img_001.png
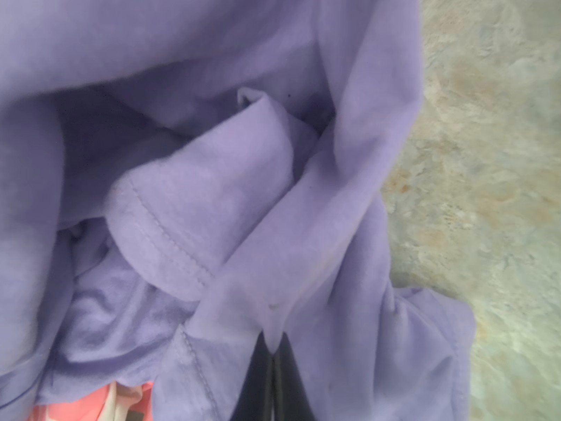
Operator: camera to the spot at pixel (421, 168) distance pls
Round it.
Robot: 14 centimeters
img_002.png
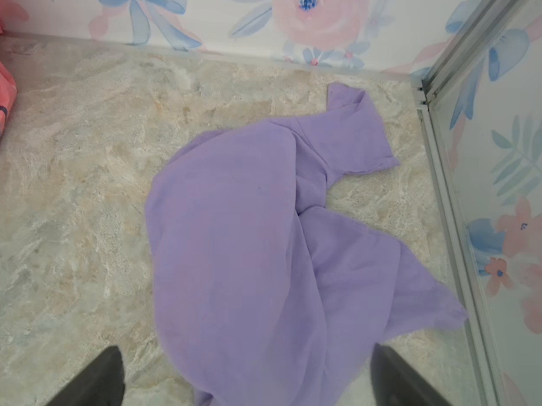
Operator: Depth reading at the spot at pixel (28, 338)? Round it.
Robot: 29 centimeters
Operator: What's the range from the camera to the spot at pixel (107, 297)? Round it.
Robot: 32 centimeters
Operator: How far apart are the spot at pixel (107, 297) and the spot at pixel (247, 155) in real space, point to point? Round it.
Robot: 23 centimeters
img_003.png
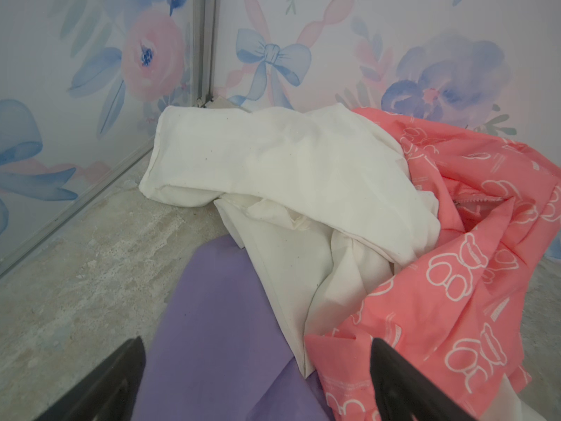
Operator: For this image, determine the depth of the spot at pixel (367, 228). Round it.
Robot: 25 centimeters
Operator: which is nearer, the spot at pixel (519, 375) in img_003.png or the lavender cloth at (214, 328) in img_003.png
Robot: the lavender cloth at (214, 328) in img_003.png
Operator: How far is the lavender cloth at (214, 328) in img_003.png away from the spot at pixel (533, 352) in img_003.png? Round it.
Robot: 43 centimeters
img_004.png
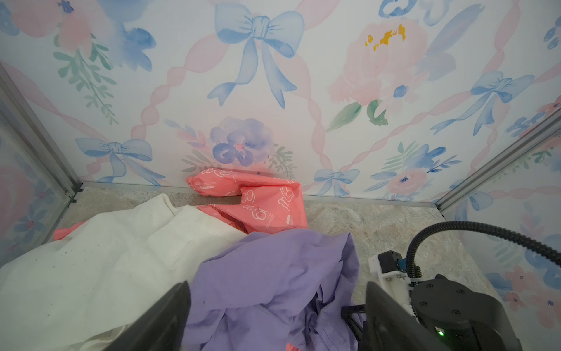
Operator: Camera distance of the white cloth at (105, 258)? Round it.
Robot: 32 centimeters
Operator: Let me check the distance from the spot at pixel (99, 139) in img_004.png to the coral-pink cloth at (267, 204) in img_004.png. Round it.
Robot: 38 centimeters
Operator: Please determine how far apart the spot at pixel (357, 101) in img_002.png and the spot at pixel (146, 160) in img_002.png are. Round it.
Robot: 34 centimeters
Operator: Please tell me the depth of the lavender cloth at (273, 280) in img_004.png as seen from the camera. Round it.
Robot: 29 centimeters
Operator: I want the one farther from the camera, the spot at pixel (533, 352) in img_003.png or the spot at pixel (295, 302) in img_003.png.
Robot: the spot at pixel (533, 352) in img_003.png
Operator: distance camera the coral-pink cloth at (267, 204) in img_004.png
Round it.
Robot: 41 centimeters
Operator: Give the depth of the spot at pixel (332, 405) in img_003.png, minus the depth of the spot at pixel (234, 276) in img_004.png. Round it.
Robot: -8 centimeters
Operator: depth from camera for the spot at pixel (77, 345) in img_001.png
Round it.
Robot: 12 centimeters
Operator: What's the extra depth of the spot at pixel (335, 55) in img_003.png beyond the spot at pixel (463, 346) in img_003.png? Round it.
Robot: 19 centimeters
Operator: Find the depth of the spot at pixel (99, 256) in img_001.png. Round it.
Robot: 13 centimeters
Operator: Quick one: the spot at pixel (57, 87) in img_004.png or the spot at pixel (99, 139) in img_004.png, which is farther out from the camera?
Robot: the spot at pixel (99, 139) in img_004.png
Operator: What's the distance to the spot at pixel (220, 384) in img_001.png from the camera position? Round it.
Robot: 10 centimeters
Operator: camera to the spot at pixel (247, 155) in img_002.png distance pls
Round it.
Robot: 37 centimeters
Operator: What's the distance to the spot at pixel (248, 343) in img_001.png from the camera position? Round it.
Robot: 10 centimeters
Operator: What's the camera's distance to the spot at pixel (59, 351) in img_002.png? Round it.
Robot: 29 centimeters
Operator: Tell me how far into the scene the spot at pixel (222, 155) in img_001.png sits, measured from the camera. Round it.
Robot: 8 centimeters
